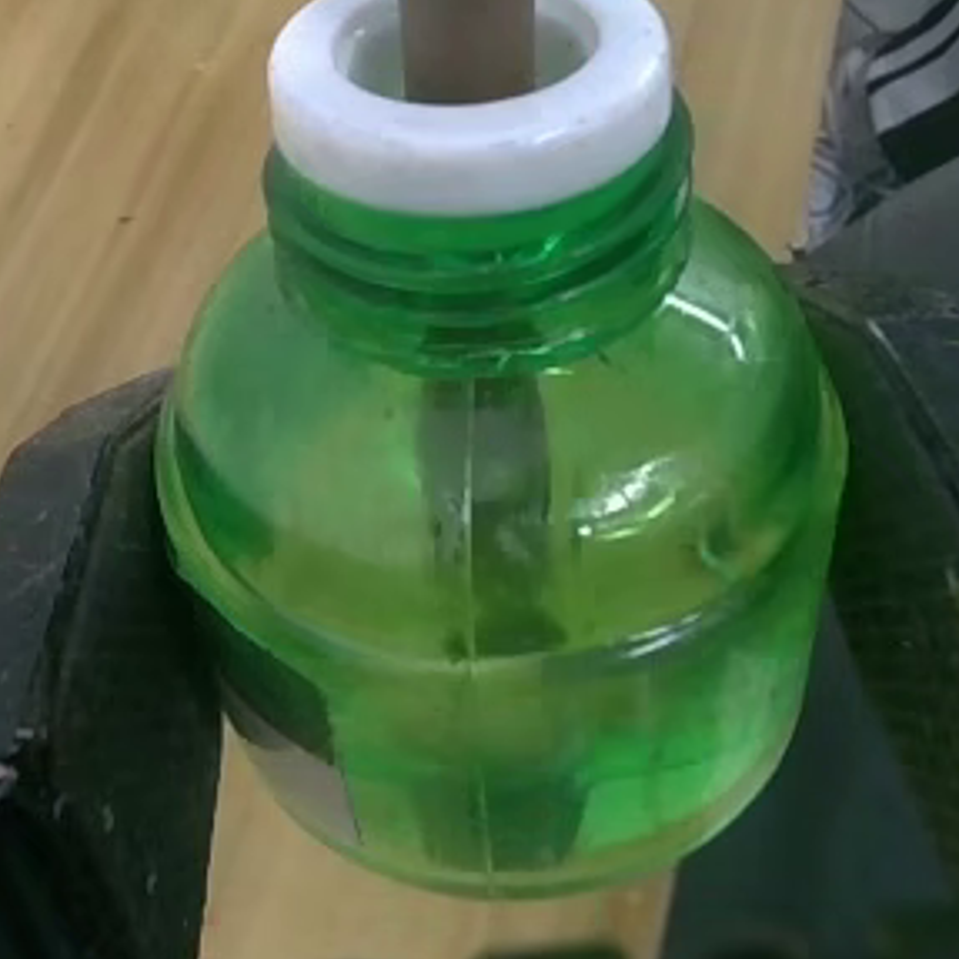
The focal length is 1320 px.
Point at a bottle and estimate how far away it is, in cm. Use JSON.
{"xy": [606, 365], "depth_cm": 7.3}
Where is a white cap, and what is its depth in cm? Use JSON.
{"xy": [539, 148], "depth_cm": 6.5}
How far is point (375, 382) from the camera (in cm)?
7.3
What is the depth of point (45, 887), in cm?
6.4
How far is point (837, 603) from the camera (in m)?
0.086
